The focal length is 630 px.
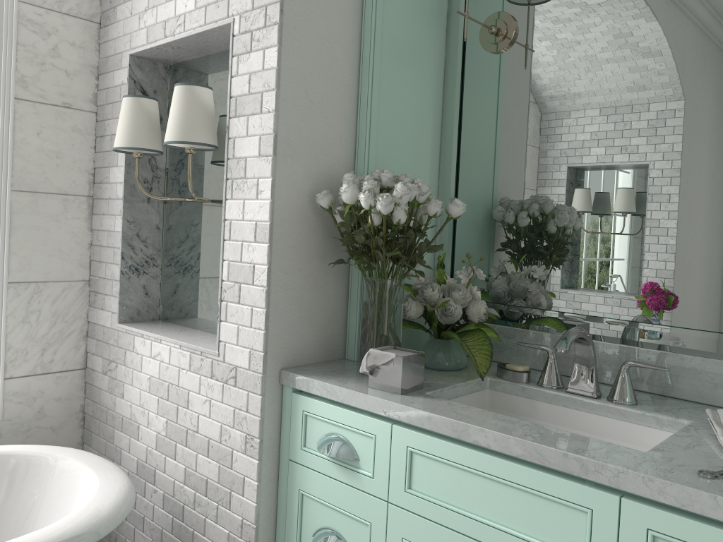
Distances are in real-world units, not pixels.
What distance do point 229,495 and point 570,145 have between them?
5.27 feet

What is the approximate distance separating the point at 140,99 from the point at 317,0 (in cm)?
79

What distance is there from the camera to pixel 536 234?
217 cm

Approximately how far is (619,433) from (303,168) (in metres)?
1.21

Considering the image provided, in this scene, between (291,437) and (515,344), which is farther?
(515,344)

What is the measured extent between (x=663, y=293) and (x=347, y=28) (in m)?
1.32

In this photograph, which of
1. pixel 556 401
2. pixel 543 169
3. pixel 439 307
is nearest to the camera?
pixel 556 401

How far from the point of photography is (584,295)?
6.73 feet

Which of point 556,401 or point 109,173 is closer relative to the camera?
point 556,401

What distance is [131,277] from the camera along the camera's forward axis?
257 cm

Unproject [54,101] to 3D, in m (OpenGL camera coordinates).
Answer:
(-1.27, 0.59, -2.58)

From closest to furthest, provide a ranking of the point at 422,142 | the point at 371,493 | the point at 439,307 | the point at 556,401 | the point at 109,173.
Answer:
the point at 371,493, the point at 556,401, the point at 439,307, the point at 422,142, the point at 109,173

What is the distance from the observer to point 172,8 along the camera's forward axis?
7.56 ft

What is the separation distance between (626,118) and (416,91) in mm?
737

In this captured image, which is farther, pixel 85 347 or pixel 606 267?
pixel 85 347

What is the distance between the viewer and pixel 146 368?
93.9 inches

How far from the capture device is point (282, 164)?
1930mm

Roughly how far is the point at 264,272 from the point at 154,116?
2.84ft

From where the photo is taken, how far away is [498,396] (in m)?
2.00

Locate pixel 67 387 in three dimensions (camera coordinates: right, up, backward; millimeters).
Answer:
(-1260, -610, -2679)

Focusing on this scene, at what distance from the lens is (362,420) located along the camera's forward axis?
174 cm

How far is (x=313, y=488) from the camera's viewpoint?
1866 mm

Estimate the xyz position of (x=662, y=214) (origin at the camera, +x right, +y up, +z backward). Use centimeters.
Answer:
(91, 9, -189)
